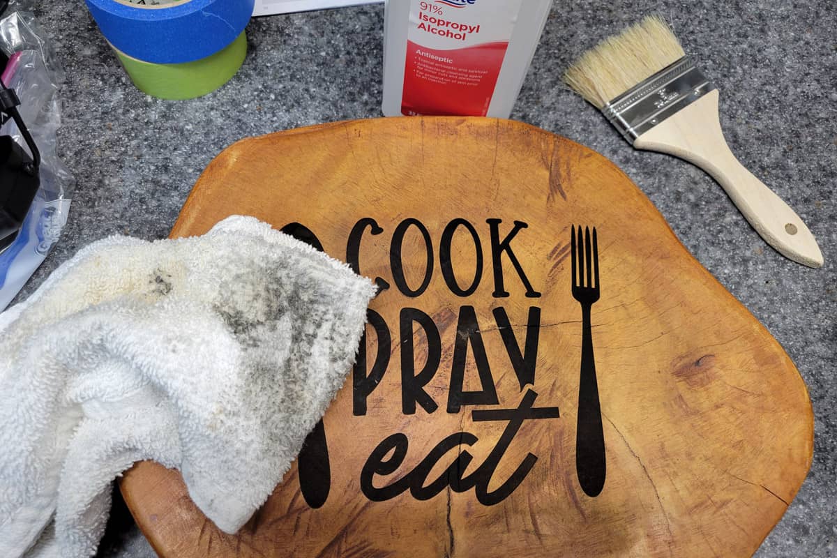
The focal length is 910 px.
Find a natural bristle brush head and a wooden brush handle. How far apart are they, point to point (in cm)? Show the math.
Natural bristle brush head: at (623, 61), depth ≈ 65.0 cm
Wooden brush handle: at (732, 176), depth ≈ 64.1 cm
Gap in the image plane ≈ 11.1 cm
Depth gap = 65.0 − 64.1 = 0.9 cm
Total distance = √(gap in the image plane² + depth gap²) = √(11.1² + 0.9²) = 11.1 cm
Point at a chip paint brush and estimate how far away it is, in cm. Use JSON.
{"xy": [681, 124], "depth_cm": 64.5}
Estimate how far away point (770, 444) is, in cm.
51.2
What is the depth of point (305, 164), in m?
0.538
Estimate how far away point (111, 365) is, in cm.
47.0
